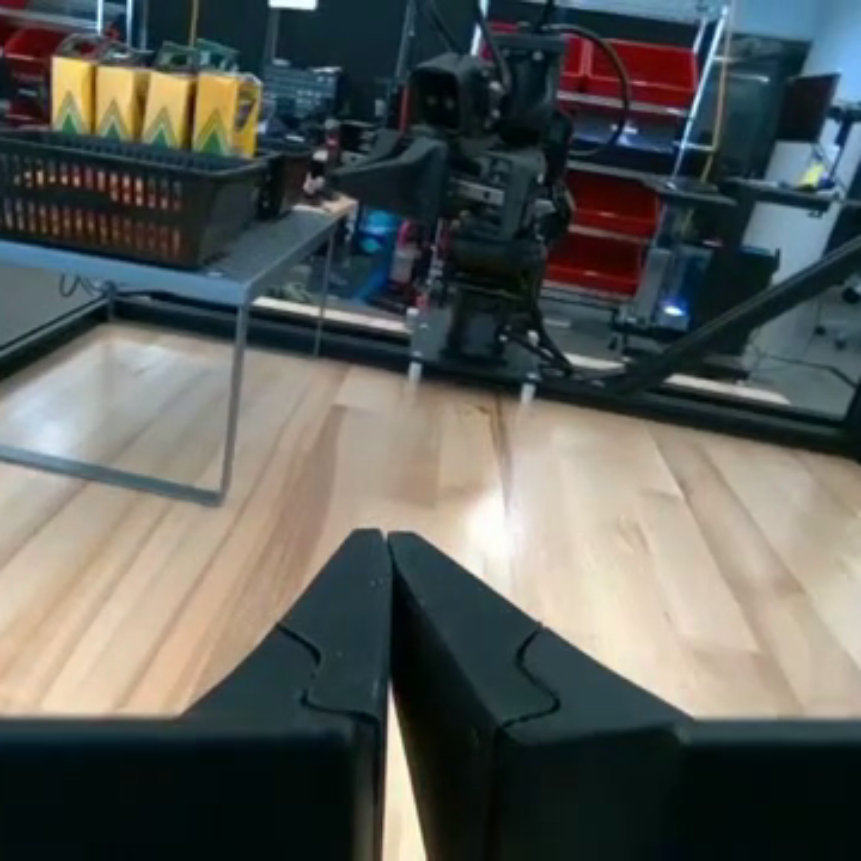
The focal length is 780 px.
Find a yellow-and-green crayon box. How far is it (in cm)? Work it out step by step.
Position in the image: (228, 99)
Endpoints: (222, 154), (231, 74)
Span in pixels = √((231 − 222)² + (154 − 74)²) = 81 px
Real span ≈ 5.0 cm
Distance = focal length × real span / span in pixels = 780 × 5.0 / 81 = 48.1 cm
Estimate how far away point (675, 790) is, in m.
0.036
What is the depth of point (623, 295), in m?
3.887
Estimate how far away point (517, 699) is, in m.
0.061
